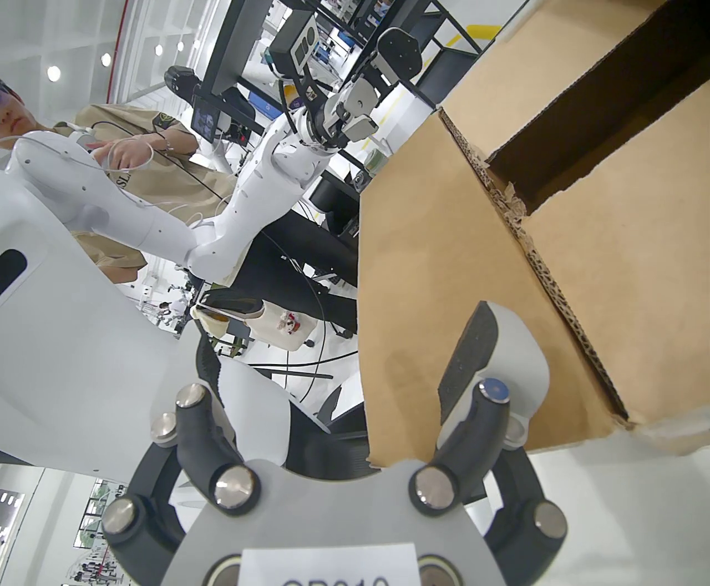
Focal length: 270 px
[request] Looking at this photo, is the point at 561,81 farther from the camera than the point at 534,488? (yes/no)
[reply] yes
[request] Estimate how far from the lens the point at 312,540 is. [centimetres] Round it.
[reply] It's 5 centimeters away.
[request] Find the distance between the point at 538,374 and the camera. [centimetres] Round it.
[reply] It's 8 centimeters away.
[request] Looking at this photo, is the point at 475,81 or the point at 527,77 farther from where the picture was taken?
[reply] I think the point at 475,81.
